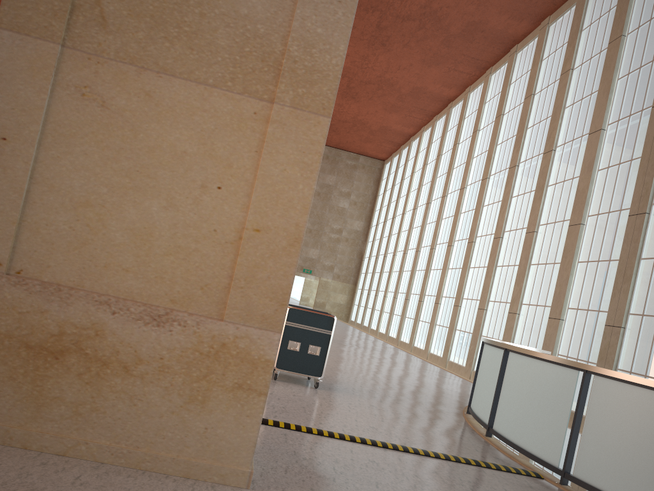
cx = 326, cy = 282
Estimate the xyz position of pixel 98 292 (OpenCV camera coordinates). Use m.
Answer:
(-2.05, 0.09, 5.06)

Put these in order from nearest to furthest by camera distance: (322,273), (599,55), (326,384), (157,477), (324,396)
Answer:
(157,477) → (324,396) → (326,384) → (599,55) → (322,273)

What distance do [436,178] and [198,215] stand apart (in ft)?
120

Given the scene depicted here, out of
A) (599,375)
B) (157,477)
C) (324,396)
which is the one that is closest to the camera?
(157,477)

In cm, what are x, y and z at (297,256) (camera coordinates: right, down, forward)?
(-28, -25, 526)

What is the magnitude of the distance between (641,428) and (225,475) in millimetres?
5254

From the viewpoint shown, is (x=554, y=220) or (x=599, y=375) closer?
(x=599, y=375)

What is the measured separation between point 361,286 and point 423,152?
17055 millimetres

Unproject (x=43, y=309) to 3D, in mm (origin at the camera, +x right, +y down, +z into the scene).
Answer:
(-2496, 239, 4969)

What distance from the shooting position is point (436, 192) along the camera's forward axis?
39.2m

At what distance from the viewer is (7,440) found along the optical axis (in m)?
4.91

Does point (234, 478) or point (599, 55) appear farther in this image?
point (599, 55)

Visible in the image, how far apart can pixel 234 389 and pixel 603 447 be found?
17.2 feet

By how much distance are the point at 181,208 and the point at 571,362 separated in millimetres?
6150

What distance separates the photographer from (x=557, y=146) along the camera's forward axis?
23.5m

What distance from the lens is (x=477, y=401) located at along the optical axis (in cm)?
1173

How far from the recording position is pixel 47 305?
4.98m

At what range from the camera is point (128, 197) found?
509cm

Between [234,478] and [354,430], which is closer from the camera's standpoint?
[234,478]

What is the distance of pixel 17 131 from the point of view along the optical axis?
4933 mm

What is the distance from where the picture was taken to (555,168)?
2329 cm

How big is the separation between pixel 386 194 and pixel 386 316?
52.1 feet

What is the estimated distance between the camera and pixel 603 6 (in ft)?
73.7
